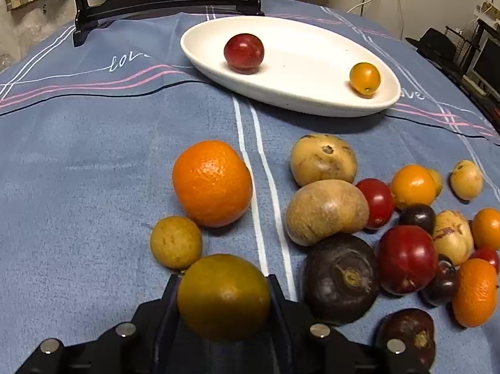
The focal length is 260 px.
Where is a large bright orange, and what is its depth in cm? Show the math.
Position in the image: (211, 179)
Edges: (191, 146), (234, 220)
Size in the image = sqrt((234 - 191)**2 + (220 - 146)**2) = 86 px
Actual size ~ 4.3 cm
Depth = focal length * actual size / size in the image = 260 * 4.3 / 86 = 13.0 cm
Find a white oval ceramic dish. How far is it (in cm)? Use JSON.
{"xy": [303, 74], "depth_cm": 25.3}
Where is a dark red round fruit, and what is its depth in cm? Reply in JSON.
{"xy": [376, 191], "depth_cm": 13.7}
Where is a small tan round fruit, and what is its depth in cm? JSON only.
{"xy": [317, 156], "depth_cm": 14.6}
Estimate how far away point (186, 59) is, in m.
0.256
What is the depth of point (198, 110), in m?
0.203
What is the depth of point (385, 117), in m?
0.225
